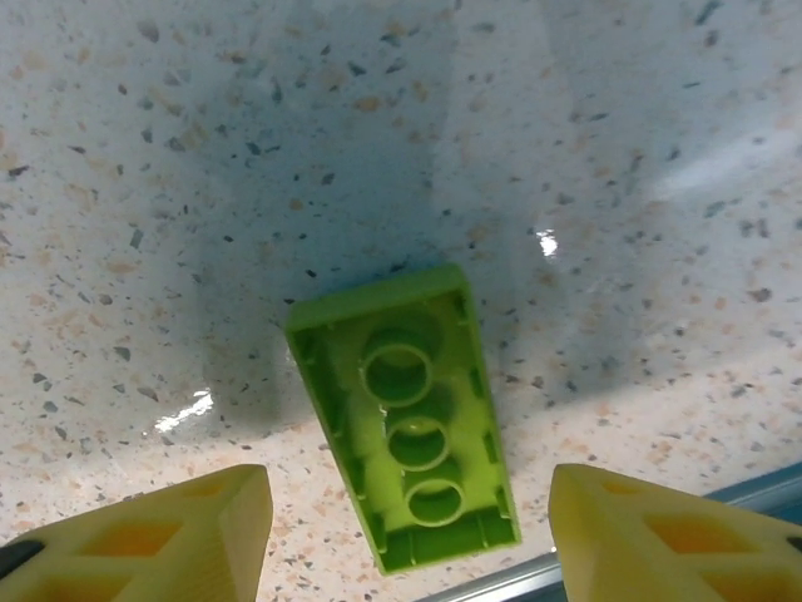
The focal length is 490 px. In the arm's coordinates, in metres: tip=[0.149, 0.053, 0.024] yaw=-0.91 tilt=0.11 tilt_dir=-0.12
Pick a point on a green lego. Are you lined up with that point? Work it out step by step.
Green lego: pixel (389, 351)
Going straight down, the gripper lands at: (408, 471)
Offset right in the picture: about -0.003 m
Offset up in the picture: about 0.025 m
Picture right, in the arm's axes = (cos(yaw), sin(yaw)) = (cos(-0.91), sin(-0.91)) = (0.614, -0.790)
Picture up, in the arm's axes = (-sin(yaw), cos(yaw)) = (0.790, 0.614)
Move = offset right * picture right + offset up * picture up = -0.003 * (0.614, -0.790) + 0.025 * (0.790, 0.614) = (0.018, 0.018) m
Goal = tip + move = (0.149, 0.053) + (0.018, 0.018) = (0.167, 0.071) m
Distance to move = sqrt(0.018^2 + 0.018^2) = 0.025 m
Lined up (within 0.02 m)? 0.025 >= 0.02, so no
